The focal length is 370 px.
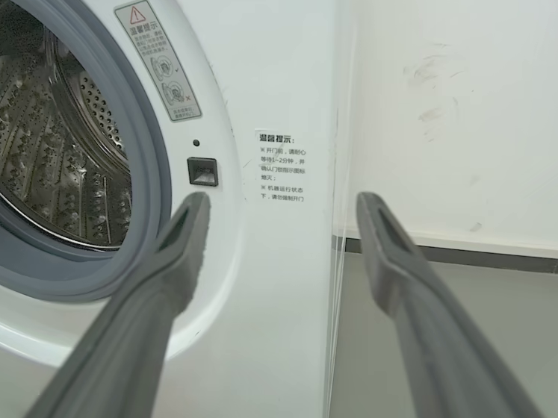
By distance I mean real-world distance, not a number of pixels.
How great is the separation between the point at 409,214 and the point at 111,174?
674 mm

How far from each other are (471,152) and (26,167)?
2.855 feet

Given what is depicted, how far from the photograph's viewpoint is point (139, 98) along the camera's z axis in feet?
0.864

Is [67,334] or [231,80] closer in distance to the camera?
[231,80]

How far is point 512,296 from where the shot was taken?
83.4 centimetres

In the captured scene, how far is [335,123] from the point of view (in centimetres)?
22.3

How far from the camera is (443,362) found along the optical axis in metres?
0.069

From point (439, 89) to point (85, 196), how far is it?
72.6 cm

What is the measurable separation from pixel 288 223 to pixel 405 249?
0.173m

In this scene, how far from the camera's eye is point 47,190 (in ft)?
2.110

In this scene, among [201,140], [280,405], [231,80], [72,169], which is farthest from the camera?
[72,169]

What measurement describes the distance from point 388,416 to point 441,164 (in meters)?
0.517

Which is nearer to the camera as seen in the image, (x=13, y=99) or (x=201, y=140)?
(x=201, y=140)

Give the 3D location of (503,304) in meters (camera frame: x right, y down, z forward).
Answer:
(0.489, 0.207, 0.816)

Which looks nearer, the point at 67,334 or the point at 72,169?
the point at 67,334

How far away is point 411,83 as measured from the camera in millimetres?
755

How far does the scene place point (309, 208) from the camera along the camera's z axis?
0.828ft

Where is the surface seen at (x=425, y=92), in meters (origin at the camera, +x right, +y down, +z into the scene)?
(0.307, -0.244, 0.758)

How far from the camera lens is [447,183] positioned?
84.0 cm

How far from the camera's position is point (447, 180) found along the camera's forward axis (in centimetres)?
83.7

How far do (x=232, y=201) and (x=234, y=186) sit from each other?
15 mm

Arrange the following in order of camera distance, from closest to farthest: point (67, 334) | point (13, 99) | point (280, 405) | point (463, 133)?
point (280, 405) < point (67, 334) < point (13, 99) < point (463, 133)

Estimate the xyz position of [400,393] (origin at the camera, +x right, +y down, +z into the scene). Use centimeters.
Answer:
(20.6, 31.2, 64.4)
